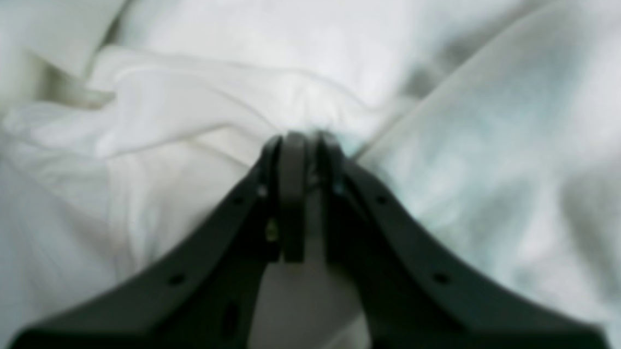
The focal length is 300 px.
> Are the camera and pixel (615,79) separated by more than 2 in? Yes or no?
Yes.
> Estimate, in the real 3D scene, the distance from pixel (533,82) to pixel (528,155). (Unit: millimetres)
Estimated: 23 mm.
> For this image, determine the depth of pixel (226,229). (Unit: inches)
About 2.8 in.
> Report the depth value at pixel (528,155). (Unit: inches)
3.7 in.
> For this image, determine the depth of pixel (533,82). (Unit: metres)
0.092 m.
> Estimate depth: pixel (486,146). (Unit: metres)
Roughly 0.096 m.
